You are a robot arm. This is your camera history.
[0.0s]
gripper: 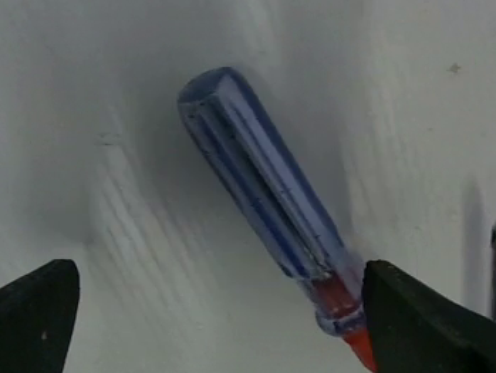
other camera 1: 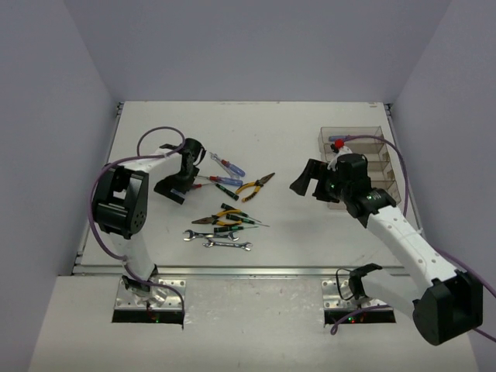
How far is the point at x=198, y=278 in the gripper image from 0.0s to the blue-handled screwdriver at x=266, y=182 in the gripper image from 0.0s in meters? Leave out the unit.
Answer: 0.043
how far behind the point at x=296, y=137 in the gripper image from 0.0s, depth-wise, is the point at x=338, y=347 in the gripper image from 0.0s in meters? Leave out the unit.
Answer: 0.030
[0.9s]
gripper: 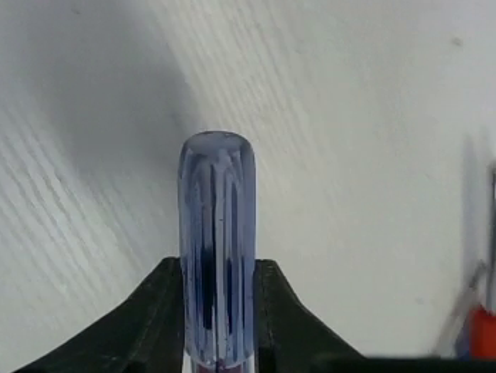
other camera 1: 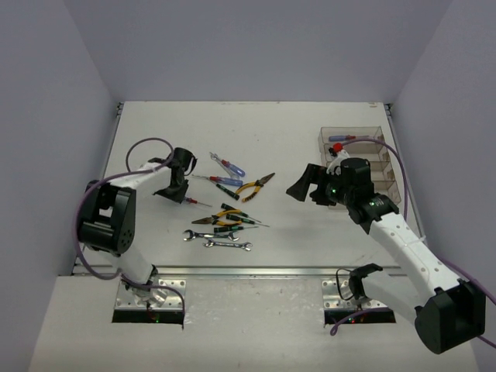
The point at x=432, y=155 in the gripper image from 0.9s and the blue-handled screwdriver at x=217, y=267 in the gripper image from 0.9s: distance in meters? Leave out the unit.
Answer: 0.119
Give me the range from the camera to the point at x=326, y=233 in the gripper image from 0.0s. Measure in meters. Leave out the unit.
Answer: 0.156
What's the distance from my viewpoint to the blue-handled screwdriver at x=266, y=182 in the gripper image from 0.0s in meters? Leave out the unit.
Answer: 0.144
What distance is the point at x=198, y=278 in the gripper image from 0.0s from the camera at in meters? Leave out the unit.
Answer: 0.168
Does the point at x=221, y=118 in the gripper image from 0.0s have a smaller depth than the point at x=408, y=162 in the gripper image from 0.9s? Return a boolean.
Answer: True
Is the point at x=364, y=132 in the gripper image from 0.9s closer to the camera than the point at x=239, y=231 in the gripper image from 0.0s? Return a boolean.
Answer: False
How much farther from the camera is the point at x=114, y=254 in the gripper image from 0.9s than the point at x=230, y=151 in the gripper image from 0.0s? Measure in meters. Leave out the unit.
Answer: 0.053
